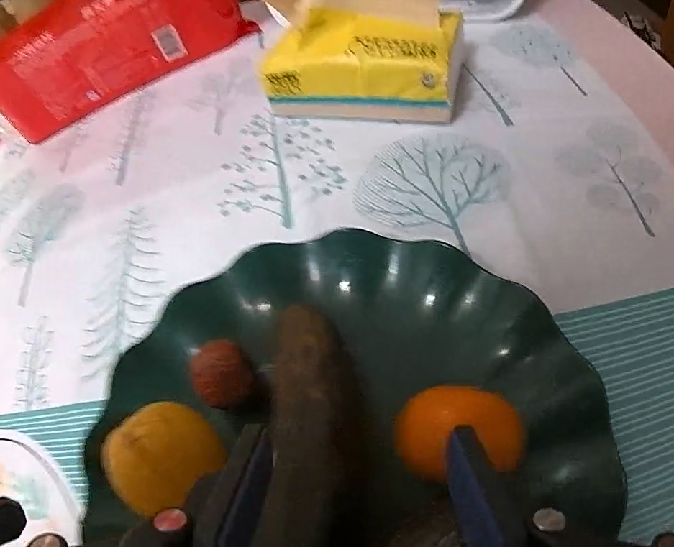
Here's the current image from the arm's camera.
Can you measure pixel (x=131, y=466) to the worktop located at (x=184, y=172) (m)? Leave out the unit.

0.225

Can you measure the lychee located at (x=221, y=373) to the plate located at (x=501, y=287) (m)? Leave out the unit.

0.126

Can you measure the tissue box located at (x=364, y=67) to the banana located at (x=303, y=438) (m)? Leave out the unit.

0.224

